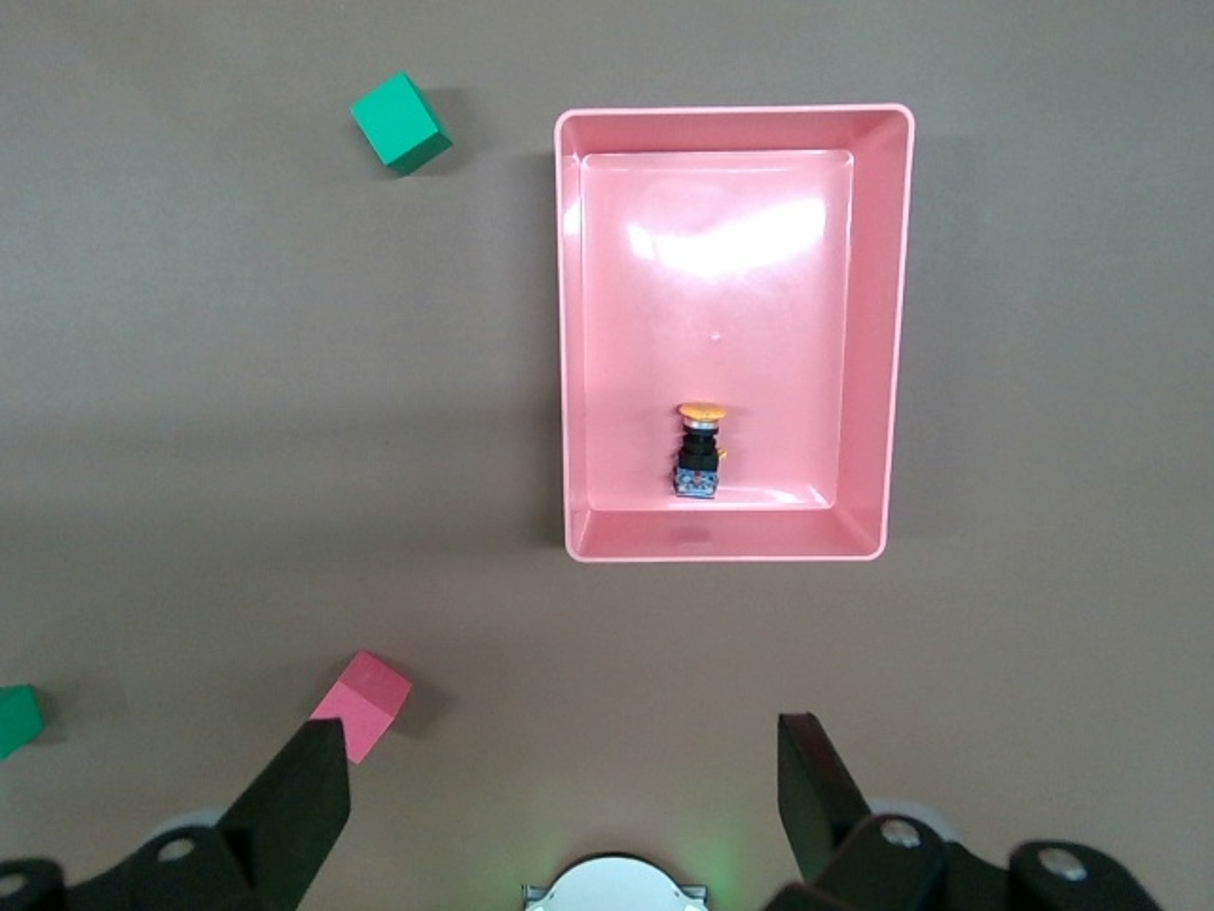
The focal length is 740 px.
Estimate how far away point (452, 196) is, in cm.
59.9
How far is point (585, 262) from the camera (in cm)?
60.7
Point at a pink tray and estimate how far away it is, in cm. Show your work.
Position in the image: (571, 344)
Opposite edges: (733, 109), (741, 561)
Size in the image = sqrt((741 - 733)^2 + (561 - 109)^2) = 452 px
Actual size: about 32.6 cm
Depth = focal length * actual size / size in the image = 740 * 32.6 / 452 = 53.4 cm
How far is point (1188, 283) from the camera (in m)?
0.597
